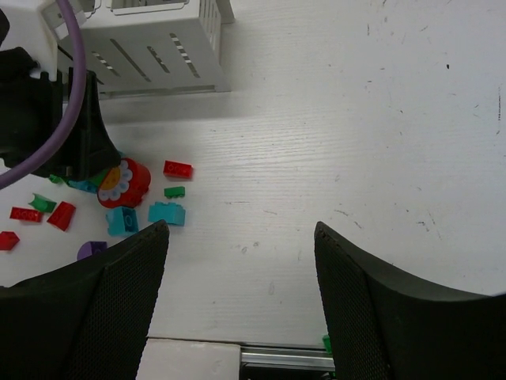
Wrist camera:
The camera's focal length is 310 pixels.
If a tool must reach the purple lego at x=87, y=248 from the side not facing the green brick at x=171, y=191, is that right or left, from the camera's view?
left
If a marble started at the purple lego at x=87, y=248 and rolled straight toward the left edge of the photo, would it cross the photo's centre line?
no
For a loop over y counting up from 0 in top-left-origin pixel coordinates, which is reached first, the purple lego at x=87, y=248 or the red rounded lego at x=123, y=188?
the red rounded lego
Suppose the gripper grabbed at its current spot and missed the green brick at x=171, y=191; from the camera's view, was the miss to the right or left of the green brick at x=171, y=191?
right
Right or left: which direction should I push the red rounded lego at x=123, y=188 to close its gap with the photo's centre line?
right
